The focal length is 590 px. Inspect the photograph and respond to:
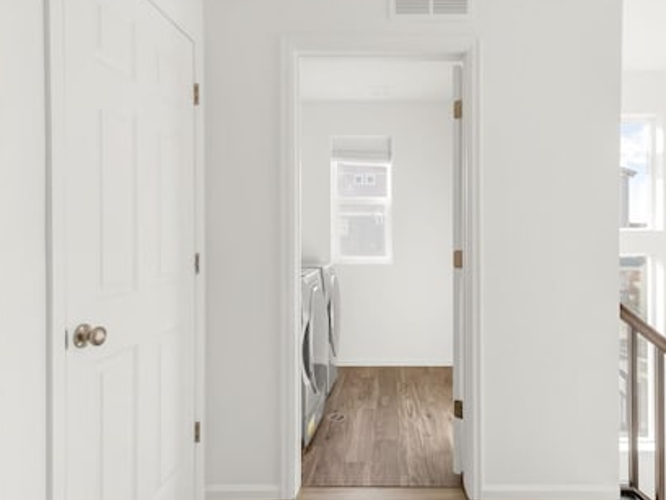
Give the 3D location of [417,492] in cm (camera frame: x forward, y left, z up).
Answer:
(263, -38, -108)

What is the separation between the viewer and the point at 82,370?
5.45ft

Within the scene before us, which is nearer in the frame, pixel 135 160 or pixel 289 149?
pixel 135 160

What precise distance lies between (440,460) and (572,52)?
205 cm

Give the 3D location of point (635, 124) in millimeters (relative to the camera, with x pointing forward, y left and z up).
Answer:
(4102, -2184, 904)

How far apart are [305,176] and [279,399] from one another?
9.16 feet

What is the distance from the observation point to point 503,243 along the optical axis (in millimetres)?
2497

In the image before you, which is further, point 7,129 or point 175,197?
point 175,197

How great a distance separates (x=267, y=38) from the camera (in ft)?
8.42

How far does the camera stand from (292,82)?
8.37 ft

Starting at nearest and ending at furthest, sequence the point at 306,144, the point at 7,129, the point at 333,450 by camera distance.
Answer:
the point at 7,129 < the point at 333,450 < the point at 306,144

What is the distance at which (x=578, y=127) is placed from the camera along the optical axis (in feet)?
8.03

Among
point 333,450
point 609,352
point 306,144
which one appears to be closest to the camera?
point 609,352

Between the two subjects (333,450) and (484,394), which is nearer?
(484,394)

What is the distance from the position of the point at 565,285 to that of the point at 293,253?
1.18m

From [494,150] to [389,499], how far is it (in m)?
1.57

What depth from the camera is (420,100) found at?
4.91 metres

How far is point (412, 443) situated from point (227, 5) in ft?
7.88

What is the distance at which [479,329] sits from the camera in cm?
250

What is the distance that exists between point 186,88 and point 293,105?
0.44 metres

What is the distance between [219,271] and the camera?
2586 mm

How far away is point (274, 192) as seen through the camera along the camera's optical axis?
2.56 meters

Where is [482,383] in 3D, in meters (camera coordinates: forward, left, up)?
(2.50, -0.65, -0.57)
